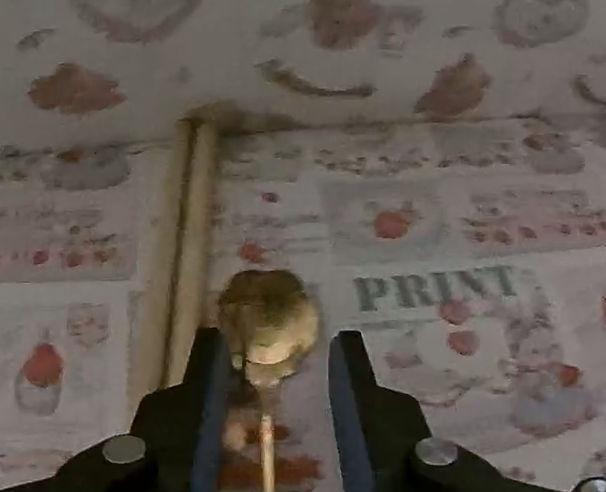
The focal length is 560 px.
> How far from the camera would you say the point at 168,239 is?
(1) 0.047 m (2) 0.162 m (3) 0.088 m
(2)
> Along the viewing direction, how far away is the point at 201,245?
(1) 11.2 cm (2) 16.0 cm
(2)
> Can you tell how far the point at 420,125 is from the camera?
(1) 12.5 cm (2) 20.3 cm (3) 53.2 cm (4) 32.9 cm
(2)
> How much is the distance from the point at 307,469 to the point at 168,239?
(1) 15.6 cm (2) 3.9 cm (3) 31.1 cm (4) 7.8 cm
(4)
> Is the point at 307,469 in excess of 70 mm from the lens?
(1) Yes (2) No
(1)
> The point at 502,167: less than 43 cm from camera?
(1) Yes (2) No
(1)
